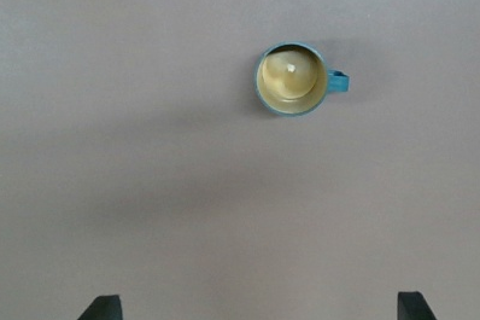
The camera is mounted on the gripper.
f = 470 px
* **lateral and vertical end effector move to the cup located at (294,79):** Right: 0.020 m; up: 0.077 m.
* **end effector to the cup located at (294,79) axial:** 0.443 m.
